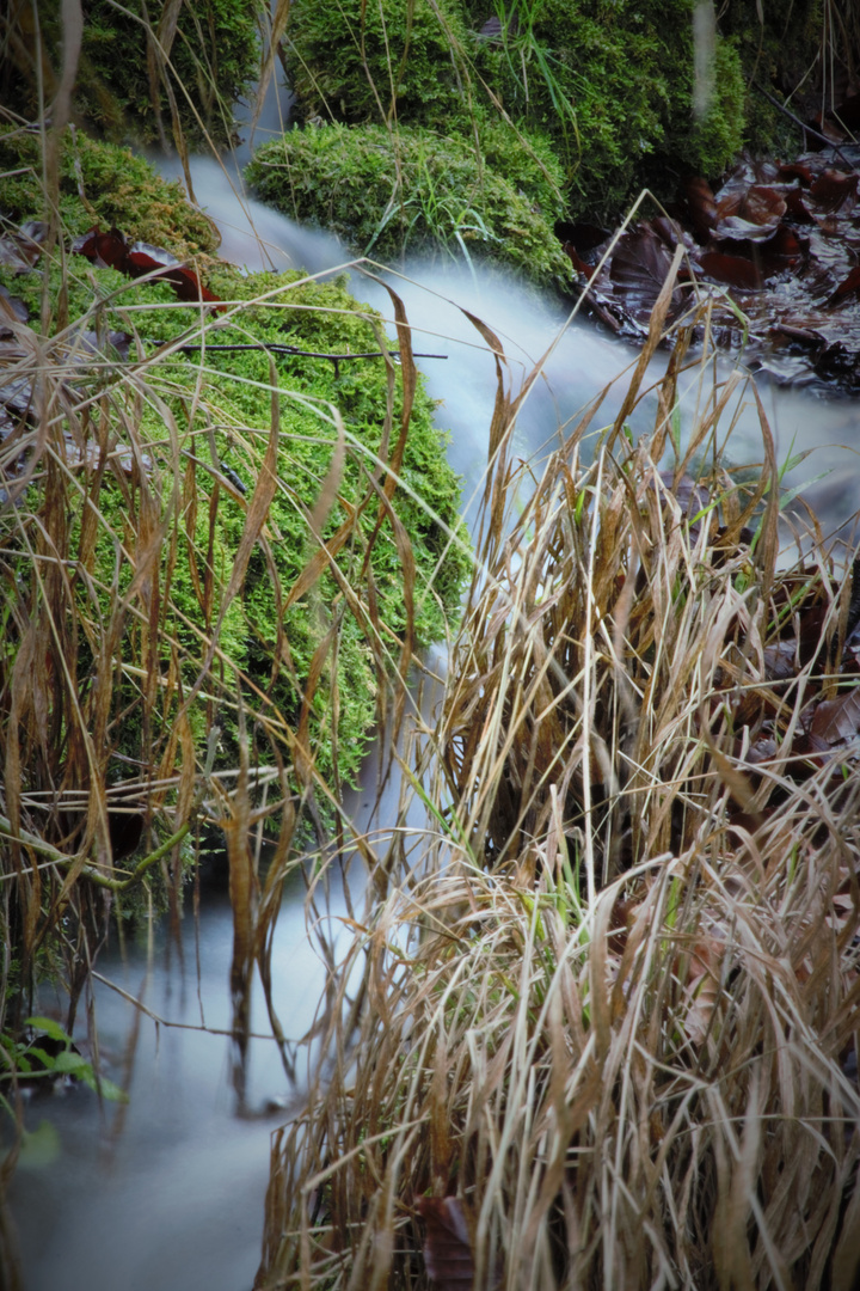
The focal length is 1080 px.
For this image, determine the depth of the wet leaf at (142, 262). 0.669 m
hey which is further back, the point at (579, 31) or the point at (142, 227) the point at (579, 31)
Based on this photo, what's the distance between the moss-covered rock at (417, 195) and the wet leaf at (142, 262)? 0.235 m
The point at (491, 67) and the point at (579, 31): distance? 0.090 m
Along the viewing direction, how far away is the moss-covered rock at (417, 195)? 0.802 m
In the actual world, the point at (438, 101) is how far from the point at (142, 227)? 0.285 m
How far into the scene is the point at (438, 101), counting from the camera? 0.857 m
